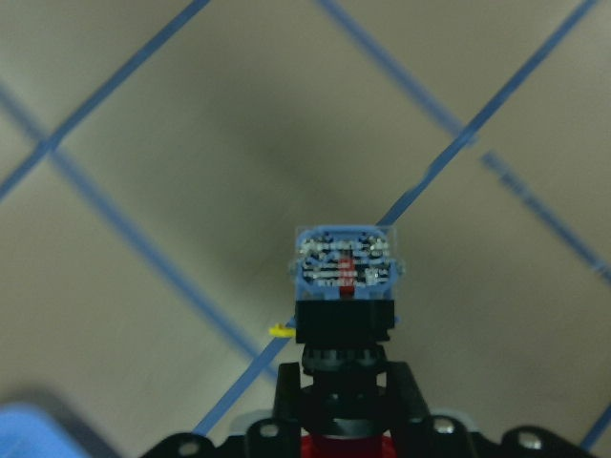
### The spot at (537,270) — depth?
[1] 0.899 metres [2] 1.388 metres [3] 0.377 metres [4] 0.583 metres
3

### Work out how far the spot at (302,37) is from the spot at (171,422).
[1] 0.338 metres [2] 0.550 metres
1

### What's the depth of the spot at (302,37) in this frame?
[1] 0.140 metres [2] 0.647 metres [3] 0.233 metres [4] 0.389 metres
4

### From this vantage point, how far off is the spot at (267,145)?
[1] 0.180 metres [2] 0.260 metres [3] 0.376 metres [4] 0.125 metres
3

